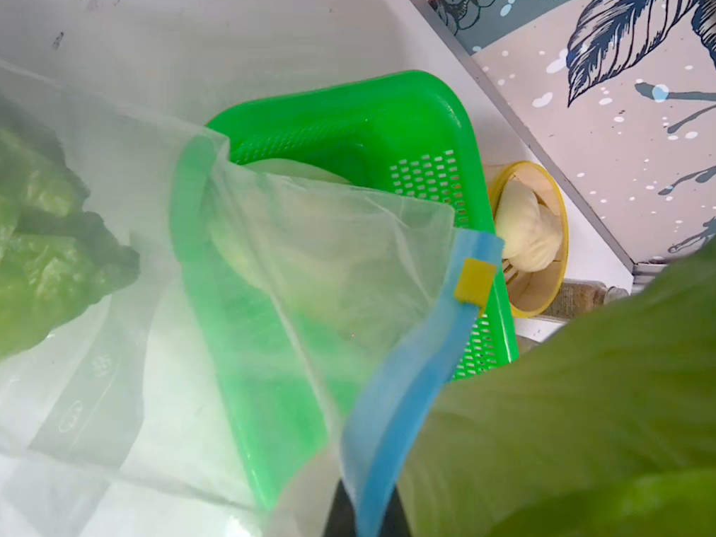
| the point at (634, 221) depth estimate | 32 in |
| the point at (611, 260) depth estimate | 32 in |
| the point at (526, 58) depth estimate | 23 in |
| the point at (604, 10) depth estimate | 19 in |
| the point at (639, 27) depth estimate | 19 in |
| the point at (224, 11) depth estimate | 14 in |
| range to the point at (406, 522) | 3 in |
